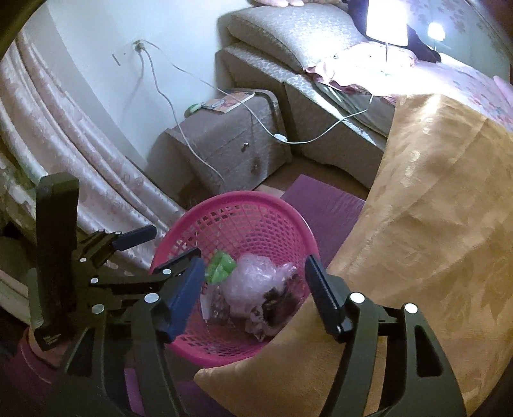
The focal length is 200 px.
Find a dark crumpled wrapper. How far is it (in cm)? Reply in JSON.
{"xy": [279, 302], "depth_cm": 23.0}
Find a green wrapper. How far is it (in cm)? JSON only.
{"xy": [220, 266], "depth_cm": 27.1}
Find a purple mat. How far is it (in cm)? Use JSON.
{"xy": [324, 208], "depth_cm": 40.5}
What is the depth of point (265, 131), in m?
0.84
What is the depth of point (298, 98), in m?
0.72
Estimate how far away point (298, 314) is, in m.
0.11
